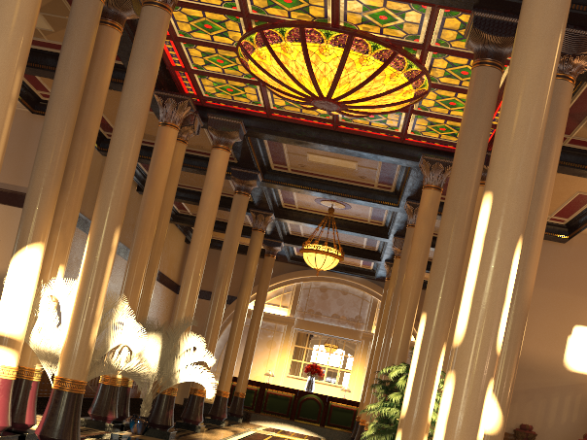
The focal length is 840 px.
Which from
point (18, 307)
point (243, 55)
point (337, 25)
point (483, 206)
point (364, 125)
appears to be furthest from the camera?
point (364, 125)

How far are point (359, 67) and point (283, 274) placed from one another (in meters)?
19.8

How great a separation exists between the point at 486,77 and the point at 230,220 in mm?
9937

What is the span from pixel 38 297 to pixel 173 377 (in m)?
4.81

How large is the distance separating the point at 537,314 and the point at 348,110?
921cm

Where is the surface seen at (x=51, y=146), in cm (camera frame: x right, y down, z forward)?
(-280, -83, 1000)

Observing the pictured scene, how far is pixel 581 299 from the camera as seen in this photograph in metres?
19.9

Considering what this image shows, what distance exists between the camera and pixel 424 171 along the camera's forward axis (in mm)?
15556

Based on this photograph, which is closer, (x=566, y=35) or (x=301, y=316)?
(x=566, y=35)

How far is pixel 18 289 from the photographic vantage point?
9.67 m

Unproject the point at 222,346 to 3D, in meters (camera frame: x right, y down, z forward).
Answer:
(-2.58, 4.70, 31.20)

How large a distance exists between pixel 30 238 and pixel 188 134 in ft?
21.3

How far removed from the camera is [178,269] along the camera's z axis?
103 ft

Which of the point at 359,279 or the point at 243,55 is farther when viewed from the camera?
the point at 359,279

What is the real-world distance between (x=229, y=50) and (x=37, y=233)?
4812mm

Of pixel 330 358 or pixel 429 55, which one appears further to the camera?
pixel 330 358

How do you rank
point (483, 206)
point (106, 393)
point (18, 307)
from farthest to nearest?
1. point (106, 393)
2. point (18, 307)
3. point (483, 206)

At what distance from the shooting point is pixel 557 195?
1725cm

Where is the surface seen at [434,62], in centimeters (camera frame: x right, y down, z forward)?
(197, -218, 1227)

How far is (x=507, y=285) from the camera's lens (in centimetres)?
601

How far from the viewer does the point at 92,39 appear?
10393mm

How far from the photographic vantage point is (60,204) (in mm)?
10716

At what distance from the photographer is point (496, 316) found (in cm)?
595
